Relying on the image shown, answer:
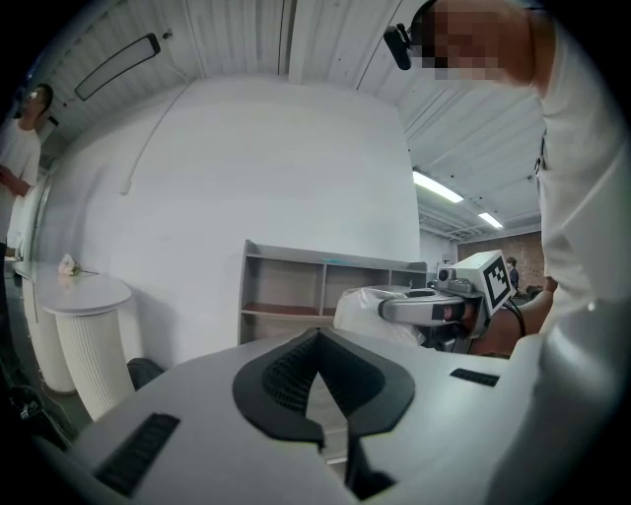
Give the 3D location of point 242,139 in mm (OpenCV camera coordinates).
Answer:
(-448, -686, 727)

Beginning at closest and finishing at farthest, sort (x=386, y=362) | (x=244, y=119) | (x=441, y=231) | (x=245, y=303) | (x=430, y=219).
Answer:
(x=386, y=362), (x=245, y=303), (x=244, y=119), (x=430, y=219), (x=441, y=231)

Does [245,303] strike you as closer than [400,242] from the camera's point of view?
Yes

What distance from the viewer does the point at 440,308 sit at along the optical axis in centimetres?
13.2

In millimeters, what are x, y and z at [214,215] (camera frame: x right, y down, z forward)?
(-507, -182, 654)

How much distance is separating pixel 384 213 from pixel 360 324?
83.0 cm

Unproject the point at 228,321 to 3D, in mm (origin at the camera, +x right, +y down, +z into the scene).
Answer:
(-413, 329, 609)

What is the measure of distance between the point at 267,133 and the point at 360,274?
3.315 ft

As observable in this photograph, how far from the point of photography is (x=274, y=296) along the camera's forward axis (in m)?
0.660

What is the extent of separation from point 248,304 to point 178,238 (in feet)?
1.669

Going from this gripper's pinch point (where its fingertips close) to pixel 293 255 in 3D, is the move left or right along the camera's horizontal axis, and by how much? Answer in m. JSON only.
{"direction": "left", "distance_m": 0.112}

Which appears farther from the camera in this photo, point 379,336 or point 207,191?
point 207,191

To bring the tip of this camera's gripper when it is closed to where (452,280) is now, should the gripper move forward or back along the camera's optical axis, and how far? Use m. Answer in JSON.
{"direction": "forward", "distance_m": 0.057}

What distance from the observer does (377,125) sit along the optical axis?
95.6 cm

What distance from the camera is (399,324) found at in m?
0.152

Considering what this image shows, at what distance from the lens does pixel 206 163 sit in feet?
2.205

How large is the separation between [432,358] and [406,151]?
4.793 feet

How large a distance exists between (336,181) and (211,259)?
2.556ft

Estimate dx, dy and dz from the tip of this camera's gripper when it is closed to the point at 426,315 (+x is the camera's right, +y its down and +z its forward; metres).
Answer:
(0.115, 0.017, 0.026)

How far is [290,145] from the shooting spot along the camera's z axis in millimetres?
778

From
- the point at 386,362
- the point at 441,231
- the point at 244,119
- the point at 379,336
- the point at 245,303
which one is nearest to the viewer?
the point at 386,362

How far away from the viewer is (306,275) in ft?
2.298

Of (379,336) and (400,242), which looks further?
(400,242)

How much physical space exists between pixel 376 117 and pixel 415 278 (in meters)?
1.333

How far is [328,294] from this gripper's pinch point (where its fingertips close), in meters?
0.623

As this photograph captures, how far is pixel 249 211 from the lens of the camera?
0.691 m

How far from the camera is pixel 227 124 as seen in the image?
2.363 feet
